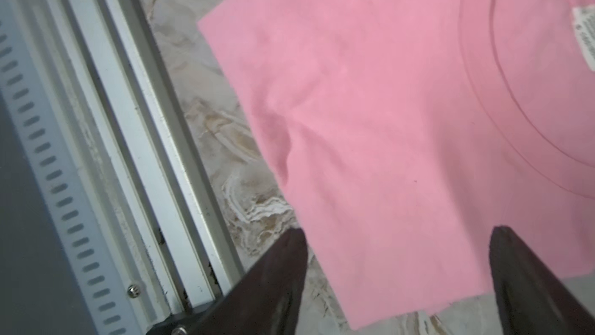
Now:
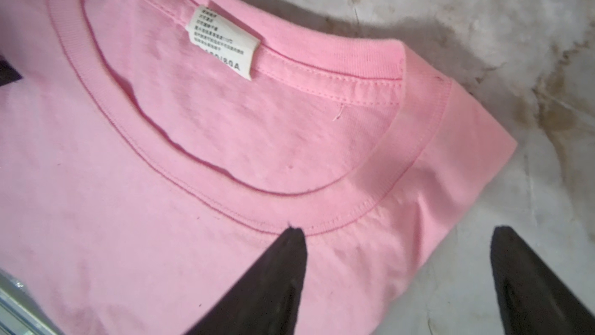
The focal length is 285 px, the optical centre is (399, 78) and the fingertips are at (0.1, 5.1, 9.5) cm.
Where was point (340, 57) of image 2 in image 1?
out of view
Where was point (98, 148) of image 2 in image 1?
[418, 18]
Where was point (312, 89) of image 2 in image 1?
out of view
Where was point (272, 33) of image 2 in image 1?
out of view
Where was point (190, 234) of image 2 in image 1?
[455, 129]
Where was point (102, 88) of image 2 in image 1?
out of view
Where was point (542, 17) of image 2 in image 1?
out of view
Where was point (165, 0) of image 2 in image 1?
out of view
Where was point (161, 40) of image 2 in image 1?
[553, 0]
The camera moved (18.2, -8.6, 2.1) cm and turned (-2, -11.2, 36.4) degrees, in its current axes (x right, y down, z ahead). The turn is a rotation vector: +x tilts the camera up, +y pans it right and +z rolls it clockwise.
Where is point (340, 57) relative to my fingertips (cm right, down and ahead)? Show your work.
Same point in image 1: out of view, so can't triangulate
Estimated depth ≈ 12.1 cm
Right of the camera = (x - centre x) * depth / focal length = (340 - 399) * 12.1 / 285 = -2.5 cm
Down from the camera = (y - centre y) * depth / focal length = (57 - 78) * 12.1 / 285 = -0.9 cm
From the fingertips = (right, down, depth) - fingertips = (-2.5, -0.9, 12.1) - (0.1, 5.1, 9.5) = (-2.6, -6.0, 2.6) cm
Is that point where the fingertips would close? no
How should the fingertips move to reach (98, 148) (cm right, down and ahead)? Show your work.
Same point in image 1: (418, 18)
Lens distortion: small
Without the rotation = (418, 18) rotated by (2, 11.2, -36.4) degrees = (428, -10)
Parallax in x = 428 - 98 = 330 px
Pixels from centre = 428 - 399 = 29 px
Depth = (focal length * move right - pixels from centre * move ahead) / parallax = (285 * 18.2 - 29 * 2.1) / 330 = (5187 - 60.9) / 330 = 5126.1 / 330 = 15.5 cm
Right of the camera ≈ -16.4 cm
Down from the camera ≈ 3.6 cm
From the fingertips = (right, down, depth) - fingertips = (-16.4, 3.6, 15.5) - (0.1, 5.1, 9.5) = (-16.5, -1.5, 6.0) cm
Is that point where the fingertips would close? no
